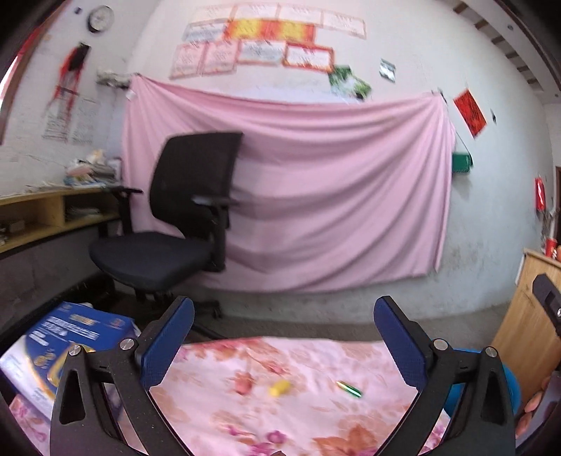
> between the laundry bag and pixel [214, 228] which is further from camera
No laundry bag in this image.
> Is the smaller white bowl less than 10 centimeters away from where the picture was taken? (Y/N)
No smaller white bowl in view.
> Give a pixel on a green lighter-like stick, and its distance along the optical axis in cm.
[349, 389], 24.7 centimeters
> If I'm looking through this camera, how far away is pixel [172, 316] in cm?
8.3 centimeters.
